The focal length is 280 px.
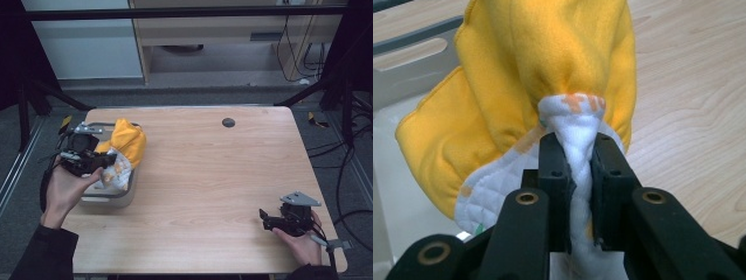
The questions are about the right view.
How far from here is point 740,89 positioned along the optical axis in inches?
14.67

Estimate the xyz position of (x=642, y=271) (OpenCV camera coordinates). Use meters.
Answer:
(0.020, 0.032, 0.068)

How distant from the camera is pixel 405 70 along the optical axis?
0.30 meters

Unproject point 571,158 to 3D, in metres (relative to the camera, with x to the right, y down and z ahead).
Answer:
(0.003, 0.006, 0.087)

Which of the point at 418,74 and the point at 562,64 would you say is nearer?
the point at 562,64

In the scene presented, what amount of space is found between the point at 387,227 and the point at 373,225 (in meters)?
0.02

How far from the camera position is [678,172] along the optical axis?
0.32 m

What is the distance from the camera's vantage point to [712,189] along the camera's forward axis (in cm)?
31.7

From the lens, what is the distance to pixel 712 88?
37.1 centimetres

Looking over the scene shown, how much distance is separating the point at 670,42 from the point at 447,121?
34.8 cm

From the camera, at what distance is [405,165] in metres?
0.31

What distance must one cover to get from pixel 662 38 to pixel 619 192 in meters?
0.38

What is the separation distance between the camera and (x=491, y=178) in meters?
0.14

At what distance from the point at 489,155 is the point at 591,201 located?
7.9cm

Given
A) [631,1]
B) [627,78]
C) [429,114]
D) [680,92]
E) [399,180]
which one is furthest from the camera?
[631,1]

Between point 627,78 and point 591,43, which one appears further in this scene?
point 627,78

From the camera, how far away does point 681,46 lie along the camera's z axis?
0.40 meters

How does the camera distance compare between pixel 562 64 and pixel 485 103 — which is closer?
pixel 562 64

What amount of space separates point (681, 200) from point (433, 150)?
10.39 inches

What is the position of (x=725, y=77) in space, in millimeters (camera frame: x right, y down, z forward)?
(222, -85, 379)

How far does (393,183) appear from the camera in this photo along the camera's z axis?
11.70 inches

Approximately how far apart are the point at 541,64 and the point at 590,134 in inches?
1.03

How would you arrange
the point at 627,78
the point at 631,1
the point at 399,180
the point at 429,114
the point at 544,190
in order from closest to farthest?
the point at 544,190
the point at 627,78
the point at 429,114
the point at 399,180
the point at 631,1
